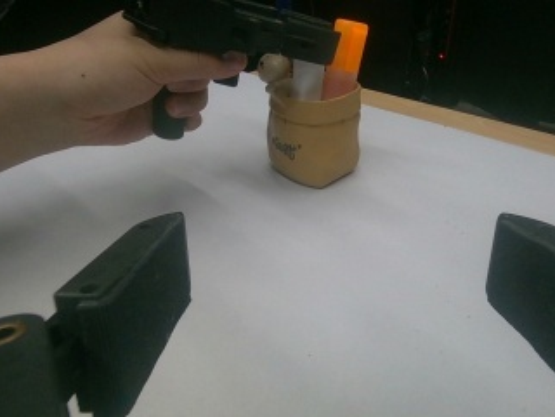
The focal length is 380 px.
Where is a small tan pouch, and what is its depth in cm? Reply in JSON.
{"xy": [313, 125], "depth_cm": 29.0}
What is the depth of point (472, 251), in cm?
25.4
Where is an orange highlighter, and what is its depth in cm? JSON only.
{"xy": [340, 73], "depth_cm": 28.8}
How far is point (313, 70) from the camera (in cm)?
27.8
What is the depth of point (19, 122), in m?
0.223
